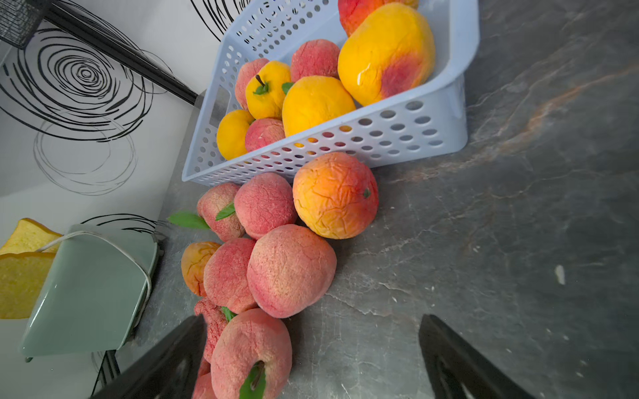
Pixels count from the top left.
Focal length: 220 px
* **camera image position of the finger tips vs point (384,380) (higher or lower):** Higher.
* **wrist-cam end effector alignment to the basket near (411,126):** Right by 0.060m; up by 0.063m.
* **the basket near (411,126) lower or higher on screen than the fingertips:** Higher.
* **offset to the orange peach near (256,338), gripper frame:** Left by 0.046m; down by 0.086m; forward by 0.050m.
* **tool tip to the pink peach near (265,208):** 0.131m.
